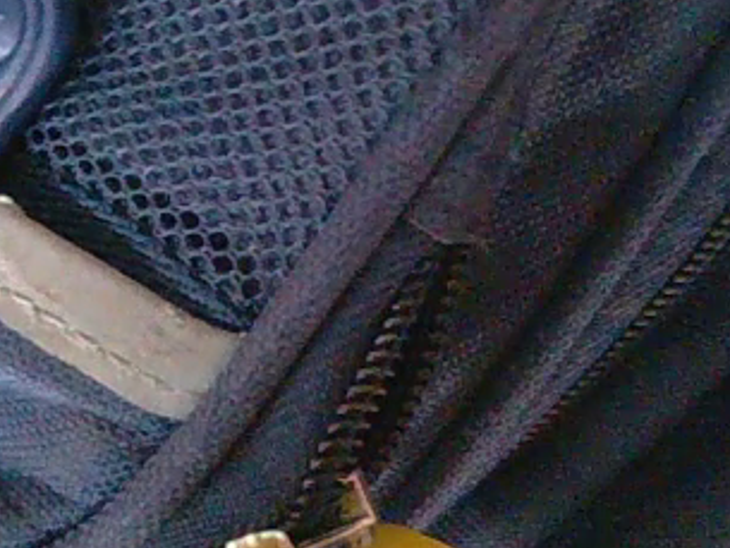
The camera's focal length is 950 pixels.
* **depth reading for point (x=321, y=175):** 8.2 centimeters
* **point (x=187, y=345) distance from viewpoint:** 8.4 centimeters
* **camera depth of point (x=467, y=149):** 8.3 centimeters
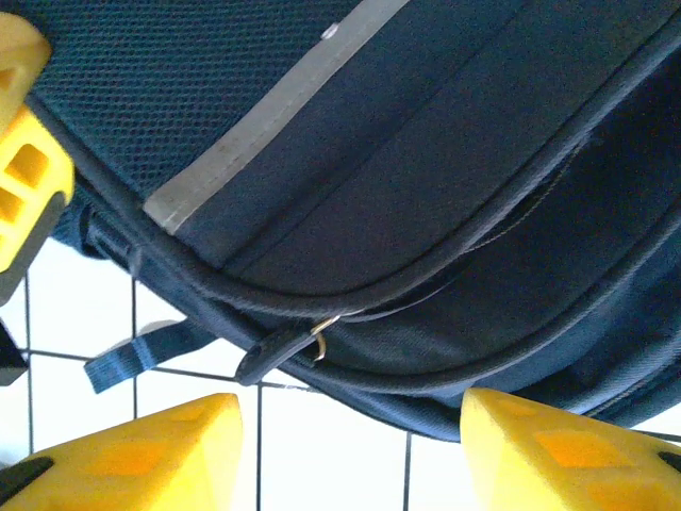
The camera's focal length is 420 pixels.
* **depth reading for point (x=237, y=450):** 9.3 centimeters
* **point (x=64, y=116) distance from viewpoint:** 9.8 centimeters
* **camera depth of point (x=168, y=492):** 5.9 centimeters
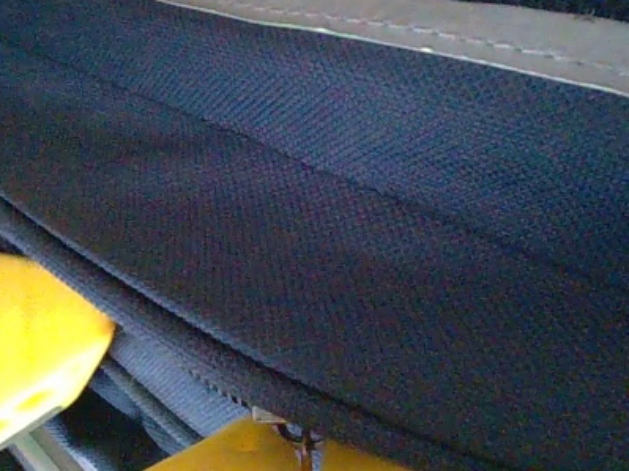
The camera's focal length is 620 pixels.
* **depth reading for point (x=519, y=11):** 7.7 centimeters
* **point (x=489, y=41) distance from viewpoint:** 7.8 centimeters
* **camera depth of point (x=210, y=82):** 10.9 centimeters
